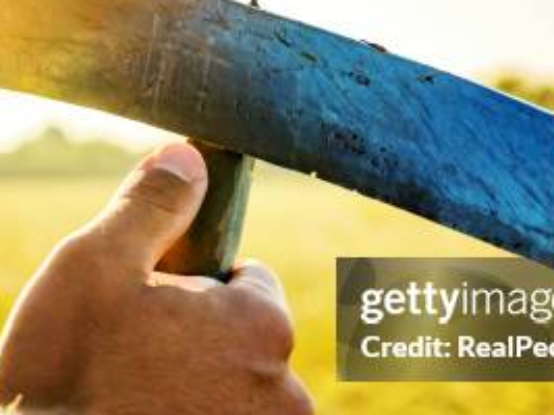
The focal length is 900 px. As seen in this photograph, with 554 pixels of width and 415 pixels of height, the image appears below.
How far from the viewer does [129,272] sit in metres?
1.52

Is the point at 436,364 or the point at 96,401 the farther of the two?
the point at 436,364

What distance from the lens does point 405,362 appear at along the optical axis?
271cm

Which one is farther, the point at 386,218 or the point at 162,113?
the point at 386,218

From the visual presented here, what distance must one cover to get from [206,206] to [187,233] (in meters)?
0.08

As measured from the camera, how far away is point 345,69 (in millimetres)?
1484

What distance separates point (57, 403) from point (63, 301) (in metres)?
0.18

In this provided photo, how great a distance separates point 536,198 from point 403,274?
1337 millimetres

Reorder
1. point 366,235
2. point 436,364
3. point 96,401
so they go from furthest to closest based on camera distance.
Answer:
1. point 366,235
2. point 436,364
3. point 96,401

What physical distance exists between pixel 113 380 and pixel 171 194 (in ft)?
1.10

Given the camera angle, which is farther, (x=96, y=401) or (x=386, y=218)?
(x=386, y=218)

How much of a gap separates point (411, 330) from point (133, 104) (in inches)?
45.1

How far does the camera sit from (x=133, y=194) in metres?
1.57

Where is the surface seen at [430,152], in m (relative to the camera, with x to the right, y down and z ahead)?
(0.25, -0.09, 1.46)

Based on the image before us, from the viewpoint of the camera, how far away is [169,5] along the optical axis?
4.86ft

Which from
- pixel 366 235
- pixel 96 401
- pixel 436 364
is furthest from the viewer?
pixel 366 235

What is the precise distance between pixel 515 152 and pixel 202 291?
1.89ft

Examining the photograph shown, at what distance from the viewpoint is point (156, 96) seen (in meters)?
1.50

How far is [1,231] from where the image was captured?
48603 mm

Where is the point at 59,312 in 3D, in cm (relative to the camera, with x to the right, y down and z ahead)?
(-37, 18, 152)

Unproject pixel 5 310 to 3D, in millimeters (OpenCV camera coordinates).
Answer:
(-8372, 3161, 27341)

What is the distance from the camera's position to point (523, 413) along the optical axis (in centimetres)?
1224

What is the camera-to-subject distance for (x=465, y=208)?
1462mm
